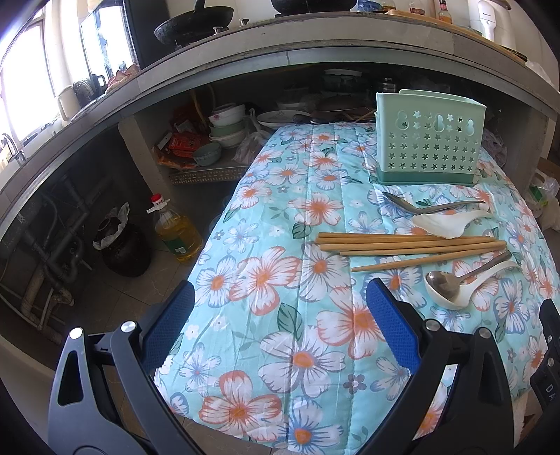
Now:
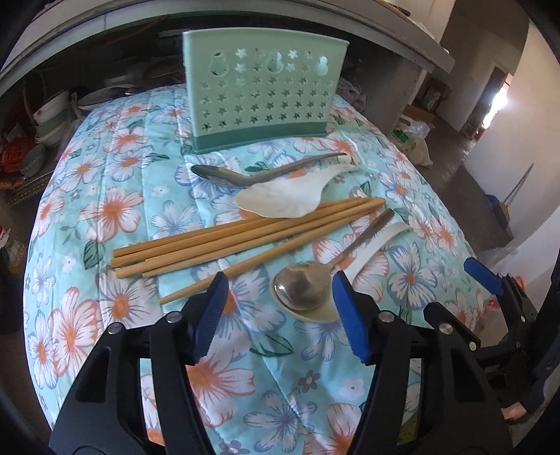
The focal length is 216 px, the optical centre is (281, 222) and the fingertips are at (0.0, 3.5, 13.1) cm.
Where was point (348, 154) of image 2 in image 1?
[487, 203]
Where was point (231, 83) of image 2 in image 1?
[410, 136]
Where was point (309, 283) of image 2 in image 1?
[447, 283]
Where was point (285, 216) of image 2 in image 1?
[440, 236]
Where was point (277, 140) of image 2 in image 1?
[438, 184]
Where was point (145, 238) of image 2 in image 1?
[343, 231]
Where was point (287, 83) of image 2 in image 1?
[447, 140]
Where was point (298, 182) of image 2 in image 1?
[450, 218]
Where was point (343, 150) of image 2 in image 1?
[483, 199]
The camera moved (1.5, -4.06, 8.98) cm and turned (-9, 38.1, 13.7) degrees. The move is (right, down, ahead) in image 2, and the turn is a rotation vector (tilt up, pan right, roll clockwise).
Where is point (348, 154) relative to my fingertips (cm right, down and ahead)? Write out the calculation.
In image 1: (487, 203)
Lens distortion: too large to triangulate
Depth by eye ≈ 26.9 cm
Right of the camera ≈ 9.0 cm
Down from the camera ≈ -9.2 cm
From the fingertips = (right, down, depth) − fingertips = (9.0, -9.2, 26.9) − (0.0, 3.5, 13.1) = (9.0, -12.7, 13.8) cm
Is that point where the fingertips would close? no
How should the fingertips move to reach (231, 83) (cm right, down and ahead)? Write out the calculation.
In image 1: (410, 136)
Lens distortion: too large to triangulate
Depth by eye ≈ 18.6 cm
Right of the camera ≈ -5.2 cm
Down from the camera ≈ -14.6 cm
From the fingertips = (right, down, depth) − fingertips = (-5.2, -14.6, 18.6) − (0.0, 3.5, 13.1) = (-5.2, -18.1, 5.5) cm
Is that point where the fingertips would close? no
